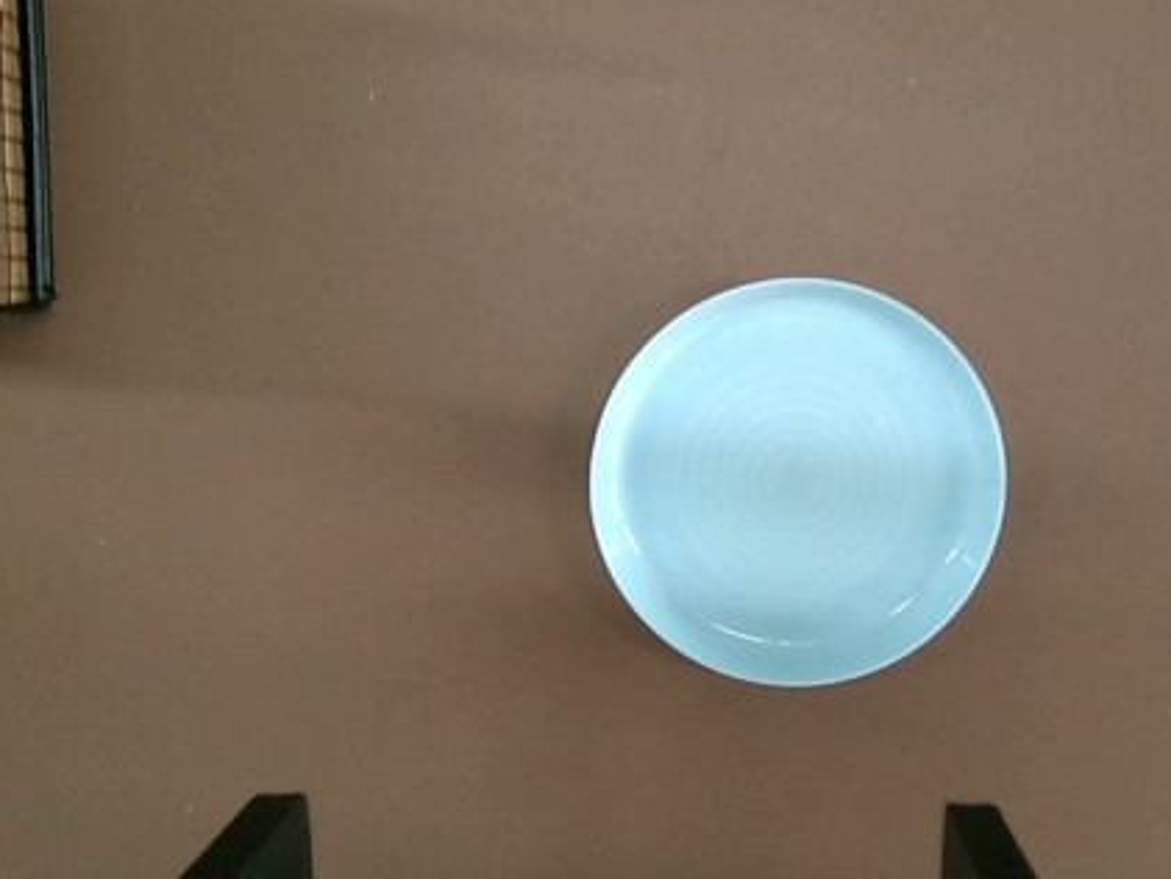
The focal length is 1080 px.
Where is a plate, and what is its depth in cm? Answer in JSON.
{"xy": [796, 460], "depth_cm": 49.2}
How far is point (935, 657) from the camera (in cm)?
50.8
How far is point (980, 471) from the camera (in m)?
0.478
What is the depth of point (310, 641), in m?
0.511
